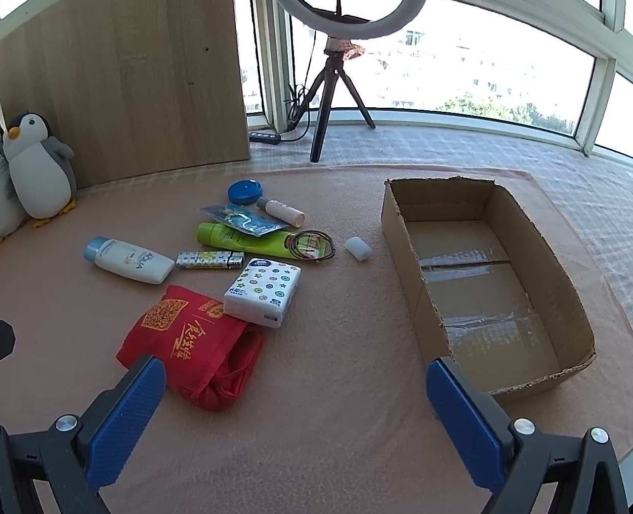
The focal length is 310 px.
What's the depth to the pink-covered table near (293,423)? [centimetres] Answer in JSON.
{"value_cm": 23.3}
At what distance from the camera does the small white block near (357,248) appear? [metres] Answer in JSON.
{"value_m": 0.357}
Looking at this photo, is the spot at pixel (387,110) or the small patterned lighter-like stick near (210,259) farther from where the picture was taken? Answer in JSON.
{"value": "spot at pixel (387,110)"}
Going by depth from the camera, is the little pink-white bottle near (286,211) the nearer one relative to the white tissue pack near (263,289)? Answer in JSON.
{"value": false}
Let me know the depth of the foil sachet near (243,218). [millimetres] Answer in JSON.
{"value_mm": 382}
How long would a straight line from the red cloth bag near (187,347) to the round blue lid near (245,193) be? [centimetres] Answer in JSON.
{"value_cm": 25.9}
